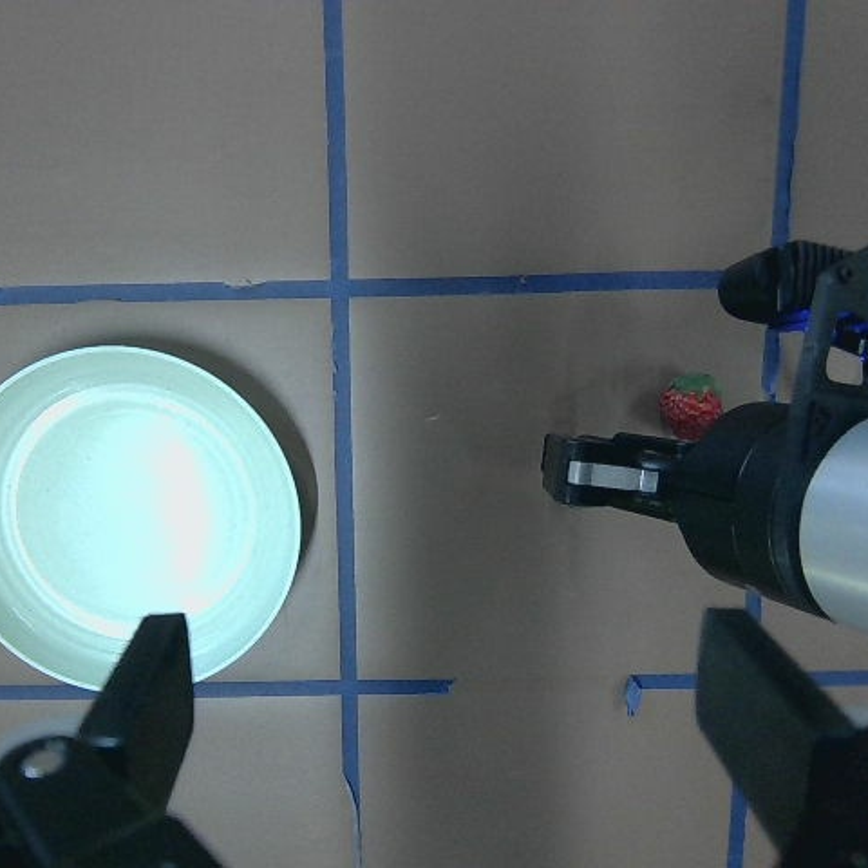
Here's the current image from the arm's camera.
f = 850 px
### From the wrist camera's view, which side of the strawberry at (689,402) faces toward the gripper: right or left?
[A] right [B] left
[B] left

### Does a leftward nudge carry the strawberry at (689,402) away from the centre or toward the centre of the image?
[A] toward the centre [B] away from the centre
[A] toward the centre

